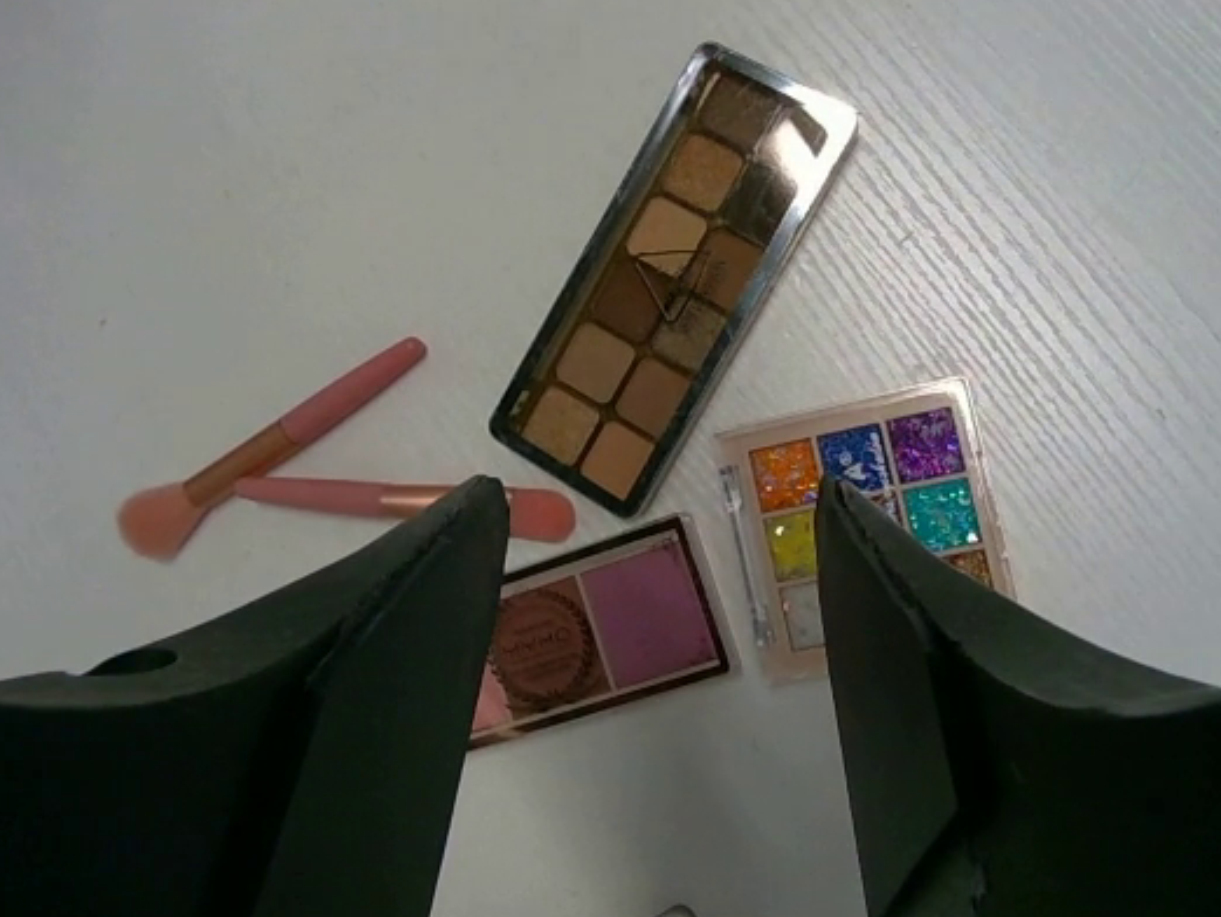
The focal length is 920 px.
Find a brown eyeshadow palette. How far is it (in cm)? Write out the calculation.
Position in the image: (677, 281)
Opposite edges: (560, 481), (784, 78)
Size in pixels = sqrt((784 - 560)**2 + (481 - 78)**2) = 461 px
Physical size ~ 13.1 cm
Distance from the camera = focal length * physical size / size in pixels = 920 * 13.1 / 461 = 26.1 cm
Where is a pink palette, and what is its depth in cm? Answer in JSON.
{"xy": [592, 632], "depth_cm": 26.2}
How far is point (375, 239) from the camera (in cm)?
28.8
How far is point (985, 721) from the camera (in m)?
0.07
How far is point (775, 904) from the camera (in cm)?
25.1
